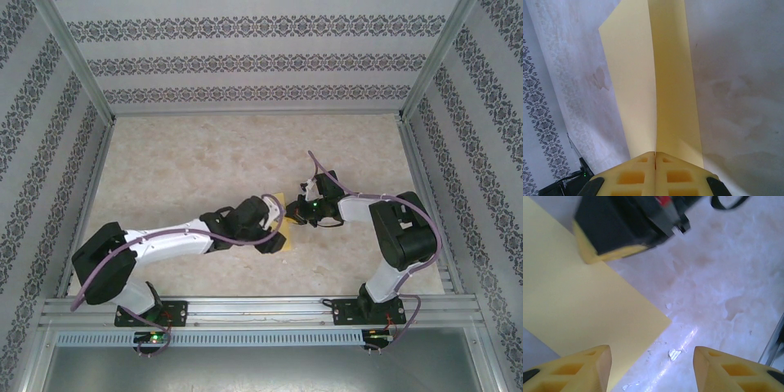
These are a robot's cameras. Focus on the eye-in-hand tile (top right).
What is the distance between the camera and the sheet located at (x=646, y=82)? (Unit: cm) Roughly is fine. The sheet located at (x=646, y=82) sits about 11 centimeters away.
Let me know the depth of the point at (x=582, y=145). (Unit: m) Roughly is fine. Somewhere near 0.46 meters.
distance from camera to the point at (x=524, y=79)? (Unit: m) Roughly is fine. The depth is 0.58 meters.
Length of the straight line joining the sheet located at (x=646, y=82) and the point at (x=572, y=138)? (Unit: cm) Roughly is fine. Just about 58 centimeters.
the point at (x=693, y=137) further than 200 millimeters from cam no
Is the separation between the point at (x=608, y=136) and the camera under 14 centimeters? no
